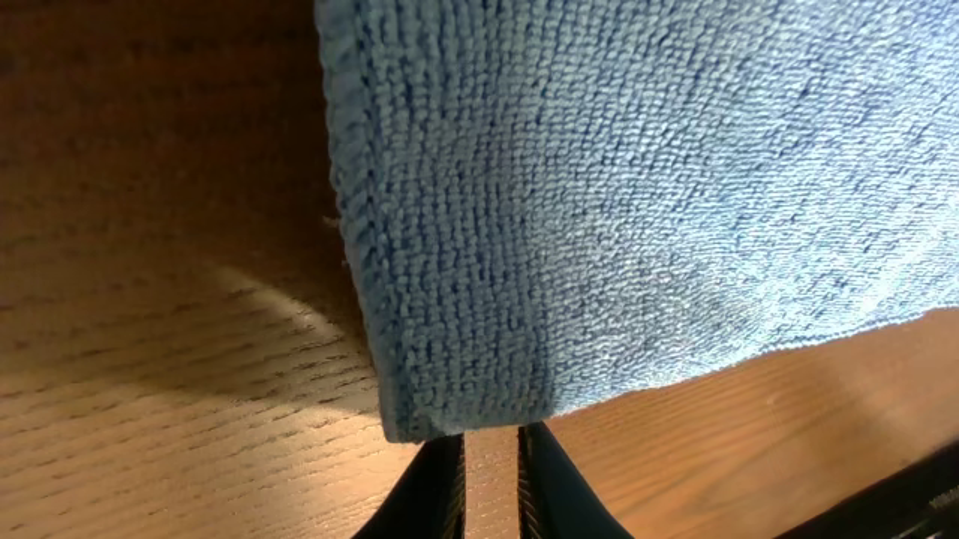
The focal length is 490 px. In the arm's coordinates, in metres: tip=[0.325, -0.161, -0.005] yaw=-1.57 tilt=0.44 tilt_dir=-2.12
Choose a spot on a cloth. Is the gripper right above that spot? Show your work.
Cloth: at (648, 177)
Going straight down, the gripper lands at: (466, 413)
Gap right in the image ~ 0.026 m
Gap up in the image ~ 0.053 m
Image right, in the arm's axes = (cos(yaw), sin(yaw)) = (cos(-1.57), sin(-1.57)) = (0.001, -1.000)
Image up, in the arm's axes = (-sin(yaw), cos(yaw)) = (1.000, 0.001)
Move = gap right * image right + gap up * image up = 0.026 * (0.001, -1.000) + 0.053 * (1.000, 0.001) = (0.053, -0.026) m
Target = tip + move = (0.325, -0.161) + (0.053, -0.026) = (0.378, -0.187) m
Distance to move = sqrt(0.053**2 + (-0.026)**2) = 0.059 m
Lined up (within 0.02 m)? 0.059 >= 0.02, so no
